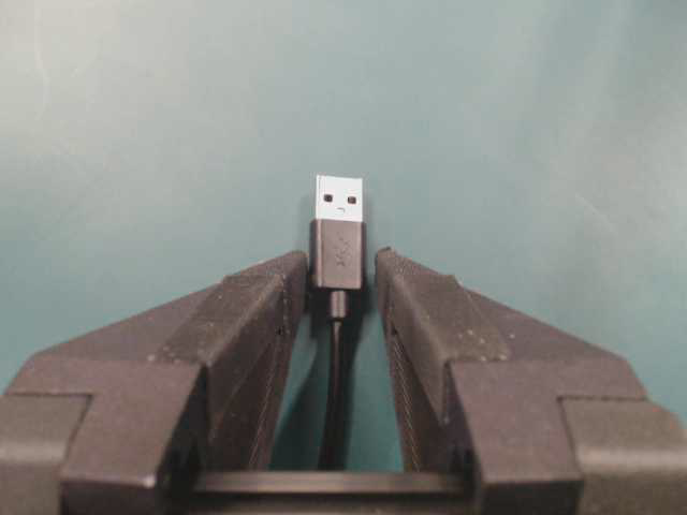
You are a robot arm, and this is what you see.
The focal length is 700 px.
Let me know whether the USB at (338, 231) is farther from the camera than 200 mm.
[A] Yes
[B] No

B

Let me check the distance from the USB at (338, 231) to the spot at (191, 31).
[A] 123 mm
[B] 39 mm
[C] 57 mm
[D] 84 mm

C

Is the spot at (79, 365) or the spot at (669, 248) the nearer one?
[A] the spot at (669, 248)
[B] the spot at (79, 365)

B

